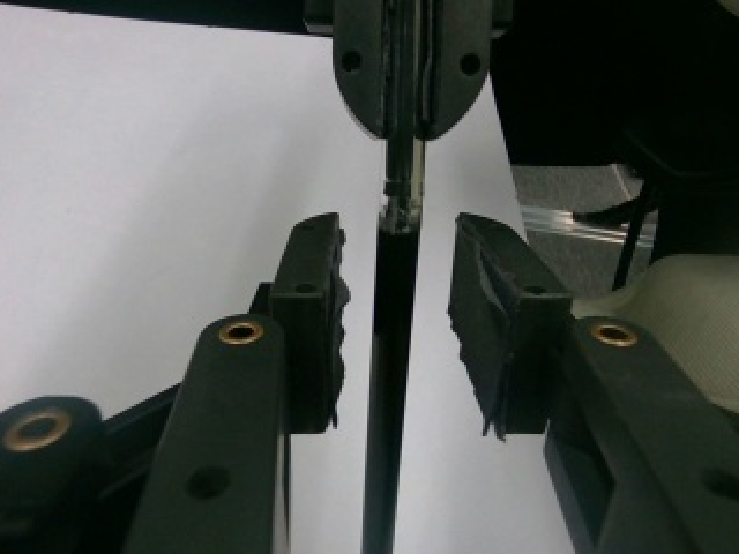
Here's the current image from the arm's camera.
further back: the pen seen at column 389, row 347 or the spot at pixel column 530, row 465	The spot at pixel column 530, row 465
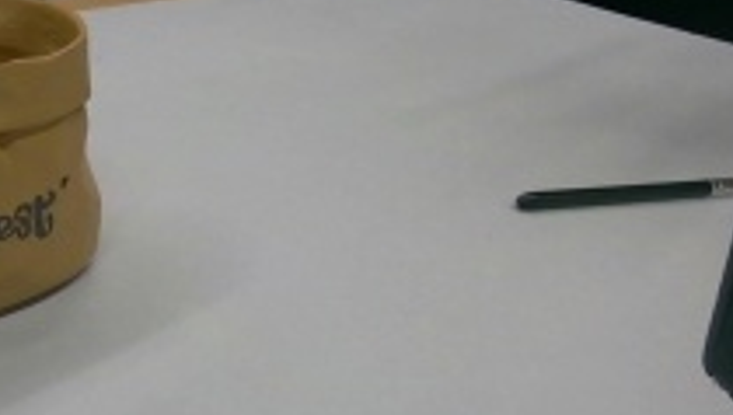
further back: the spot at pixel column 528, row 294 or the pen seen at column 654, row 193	The pen seen at column 654, row 193
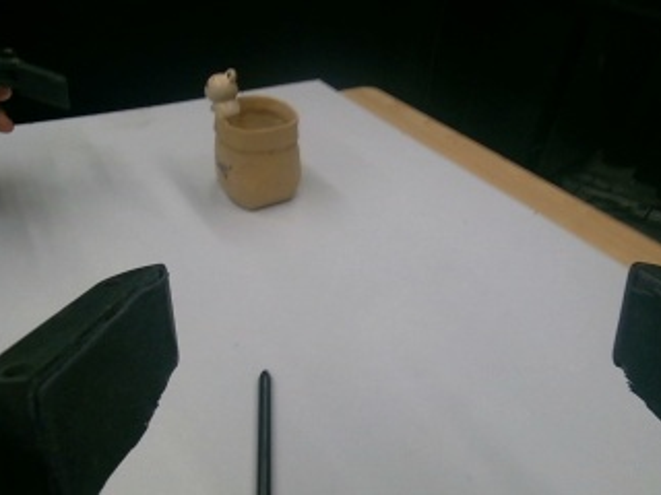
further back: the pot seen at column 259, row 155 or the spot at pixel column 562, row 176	The spot at pixel column 562, row 176
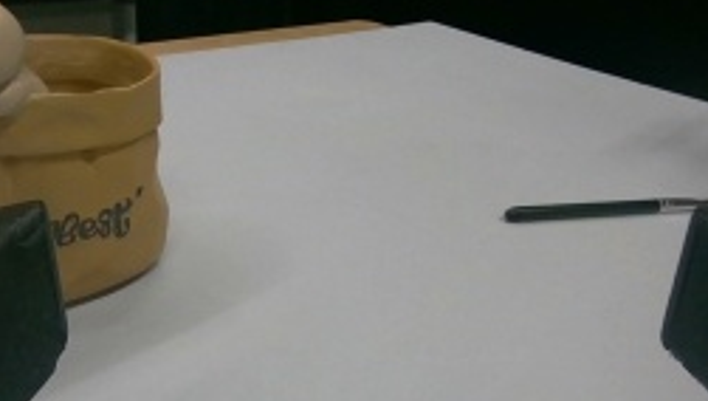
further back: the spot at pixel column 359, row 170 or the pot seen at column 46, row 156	The spot at pixel column 359, row 170
